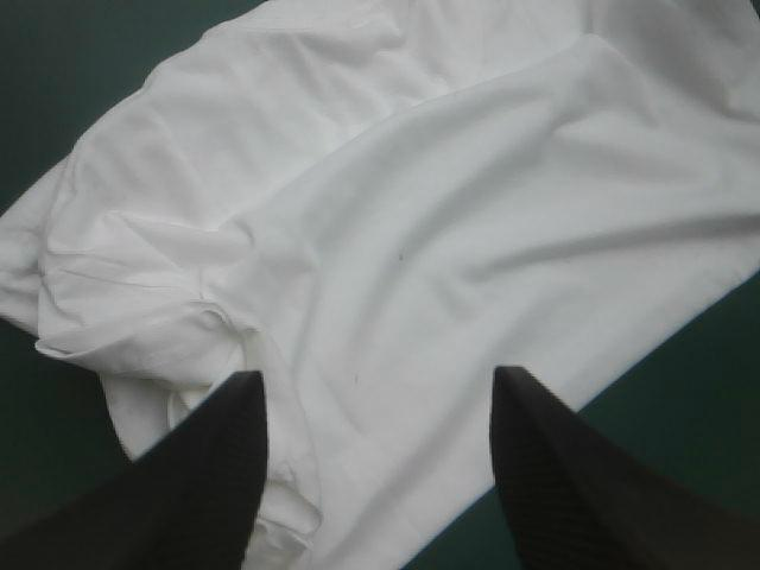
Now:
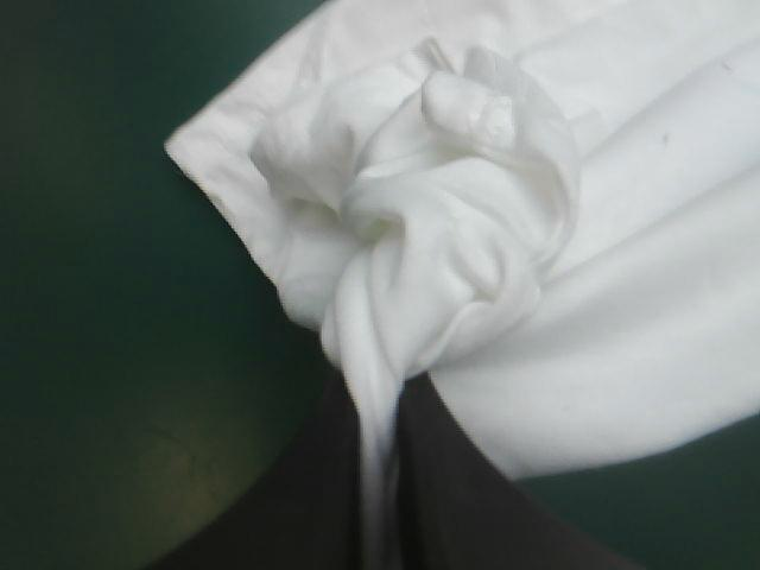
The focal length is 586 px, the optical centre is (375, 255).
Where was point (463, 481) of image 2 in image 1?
on the gripper
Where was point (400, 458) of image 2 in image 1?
on the gripper
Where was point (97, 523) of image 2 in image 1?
out of view
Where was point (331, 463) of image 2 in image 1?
on the gripper
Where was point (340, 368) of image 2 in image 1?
on the gripper
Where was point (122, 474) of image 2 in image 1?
out of view
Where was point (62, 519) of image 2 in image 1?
out of view
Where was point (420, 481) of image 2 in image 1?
on the gripper
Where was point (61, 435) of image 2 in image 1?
out of view
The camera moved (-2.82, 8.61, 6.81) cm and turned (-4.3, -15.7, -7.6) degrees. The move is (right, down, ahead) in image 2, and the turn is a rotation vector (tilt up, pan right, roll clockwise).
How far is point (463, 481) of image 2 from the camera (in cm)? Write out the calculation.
In image 1: it moves with the camera, so can't triangulate
Estimated depth ~ 7.6 cm
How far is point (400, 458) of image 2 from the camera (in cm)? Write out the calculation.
In image 1: it moves with the camera, so can't triangulate
Estimated depth ~ 9.8 cm
